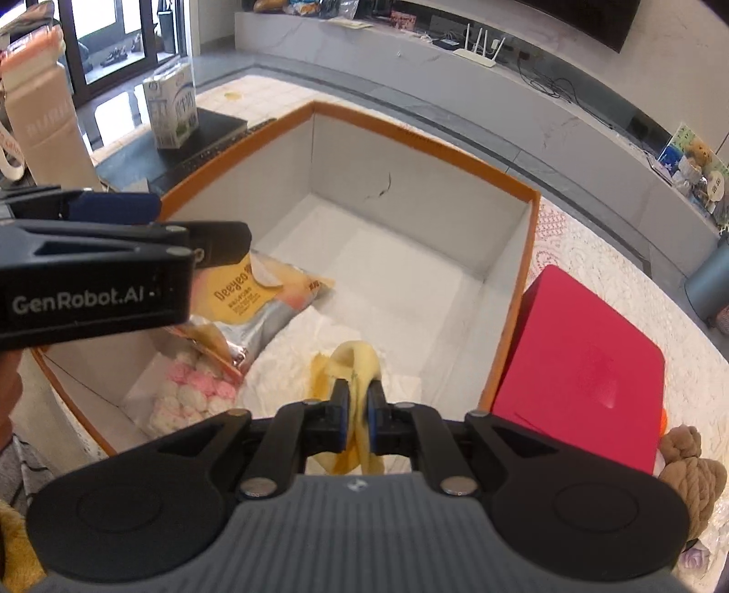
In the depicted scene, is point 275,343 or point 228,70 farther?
point 228,70

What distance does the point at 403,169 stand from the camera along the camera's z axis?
27.9 centimetres

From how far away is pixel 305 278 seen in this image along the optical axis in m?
0.257

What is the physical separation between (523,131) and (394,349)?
4.888 ft

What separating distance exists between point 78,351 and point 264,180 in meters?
0.202

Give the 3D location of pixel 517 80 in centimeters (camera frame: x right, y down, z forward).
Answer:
(69.2, -101.1, 115.1)

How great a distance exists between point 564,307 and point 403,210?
0.605ft

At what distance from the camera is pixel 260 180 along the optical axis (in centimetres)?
27.0

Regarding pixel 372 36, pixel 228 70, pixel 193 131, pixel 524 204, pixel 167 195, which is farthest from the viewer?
pixel 228 70

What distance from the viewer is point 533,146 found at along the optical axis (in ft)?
4.252

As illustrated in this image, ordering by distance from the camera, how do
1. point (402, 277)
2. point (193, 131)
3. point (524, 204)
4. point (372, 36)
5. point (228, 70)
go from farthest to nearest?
point (228, 70) → point (372, 36) → point (193, 131) → point (402, 277) → point (524, 204)

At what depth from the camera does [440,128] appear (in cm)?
130.6

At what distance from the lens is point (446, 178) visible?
26.4 cm

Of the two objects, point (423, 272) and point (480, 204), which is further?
point (423, 272)

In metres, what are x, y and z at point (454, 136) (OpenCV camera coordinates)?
(0.398, -0.733, 1.292)

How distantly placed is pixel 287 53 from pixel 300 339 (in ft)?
7.003

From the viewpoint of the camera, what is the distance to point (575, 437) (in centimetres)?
13.2

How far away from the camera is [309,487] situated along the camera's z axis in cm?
5.6

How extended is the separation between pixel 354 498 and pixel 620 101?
1.869m

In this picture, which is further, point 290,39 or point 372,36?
point 290,39

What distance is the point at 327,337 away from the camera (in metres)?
0.235

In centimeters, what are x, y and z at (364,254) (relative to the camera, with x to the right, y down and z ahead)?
(0.2, -5.0, 31.8)

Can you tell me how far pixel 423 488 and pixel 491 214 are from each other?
25.7 cm
